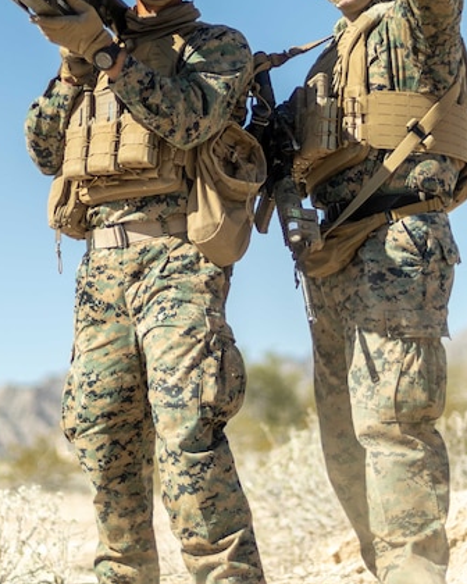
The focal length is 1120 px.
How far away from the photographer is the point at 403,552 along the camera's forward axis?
3812 mm

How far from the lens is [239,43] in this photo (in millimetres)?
4083

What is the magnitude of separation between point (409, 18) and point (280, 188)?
82 centimetres

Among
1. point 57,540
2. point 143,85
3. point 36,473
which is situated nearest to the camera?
point 143,85

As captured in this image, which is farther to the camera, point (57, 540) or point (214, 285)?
point (57, 540)

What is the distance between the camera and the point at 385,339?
3.90 meters

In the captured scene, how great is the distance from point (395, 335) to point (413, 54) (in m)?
1.03

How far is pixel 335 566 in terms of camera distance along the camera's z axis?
6.65 meters

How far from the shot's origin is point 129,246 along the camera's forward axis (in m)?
4.07

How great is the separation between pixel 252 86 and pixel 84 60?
2.17 feet

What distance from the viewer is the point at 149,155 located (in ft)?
12.8

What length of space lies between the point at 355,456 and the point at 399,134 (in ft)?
4.04

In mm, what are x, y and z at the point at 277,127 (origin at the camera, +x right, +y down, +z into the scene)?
(171, -646, 4363)

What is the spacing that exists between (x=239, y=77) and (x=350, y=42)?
1.67 feet

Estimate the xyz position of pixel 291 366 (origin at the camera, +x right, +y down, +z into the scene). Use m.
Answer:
(1.16, 1.48, 22.69)

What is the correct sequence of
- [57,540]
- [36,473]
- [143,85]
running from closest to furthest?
1. [143,85]
2. [57,540]
3. [36,473]

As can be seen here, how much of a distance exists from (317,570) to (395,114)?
3.47 metres

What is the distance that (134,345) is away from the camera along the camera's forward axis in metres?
4.06

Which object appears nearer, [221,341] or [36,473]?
[221,341]

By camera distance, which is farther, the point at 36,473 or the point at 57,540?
the point at 36,473

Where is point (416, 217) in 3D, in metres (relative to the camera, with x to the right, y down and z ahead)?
(0.66, -0.27, 4.03)

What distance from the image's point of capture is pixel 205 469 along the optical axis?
379 centimetres

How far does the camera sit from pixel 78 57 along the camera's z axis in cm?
409
